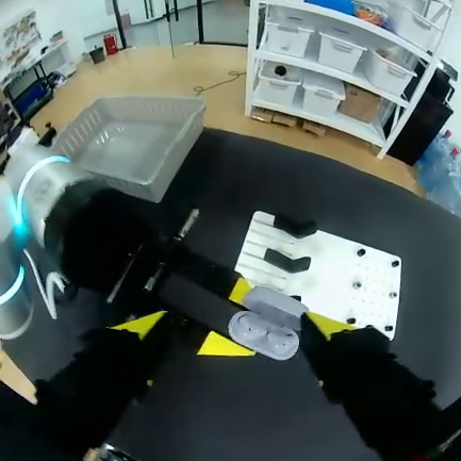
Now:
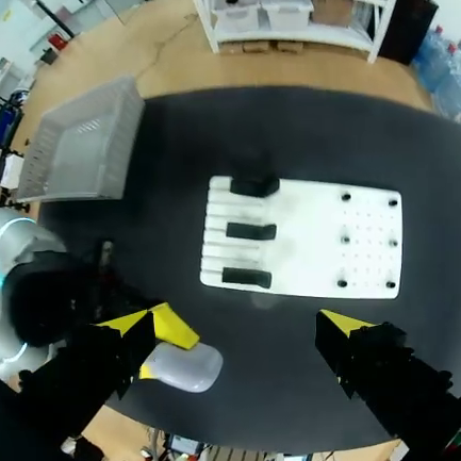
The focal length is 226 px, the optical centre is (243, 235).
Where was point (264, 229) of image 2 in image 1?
[296, 261]
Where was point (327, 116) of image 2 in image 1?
[353, 188]
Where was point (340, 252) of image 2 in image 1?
[351, 295]
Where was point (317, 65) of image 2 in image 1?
[332, 151]
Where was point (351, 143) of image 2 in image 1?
[368, 212]
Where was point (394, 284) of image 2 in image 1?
[391, 328]
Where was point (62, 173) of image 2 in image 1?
[99, 158]
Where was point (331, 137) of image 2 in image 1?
[354, 205]
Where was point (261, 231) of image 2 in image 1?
[292, 263]
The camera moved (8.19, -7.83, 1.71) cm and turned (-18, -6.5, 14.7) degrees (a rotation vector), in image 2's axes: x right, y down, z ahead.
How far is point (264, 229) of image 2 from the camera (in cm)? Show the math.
Same point in image 1: (296, 261)
Lens distortion: small
Without the rotation = (296, 261) rotated by (18, 6.5, -14.7) degrees = (321, 171)
Disparity in y = 171 - 229 = -58 px
Pixels from centre = 171 - 235 = -64 px
Depth = (focal length * move down - pixels from centre * move ahead) / disparity = (226 * (-7.83) - (-64) * 1.71) / (-58) = (-1769.58 - (-109.44)) / (-58) = -1660.14 / (-58) = 28.6 cm
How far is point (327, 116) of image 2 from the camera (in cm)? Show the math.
Same point in image 1: (353, 188)
Lens distortion: too large to triangulate
Depth by eye ≈ 31.8 cm
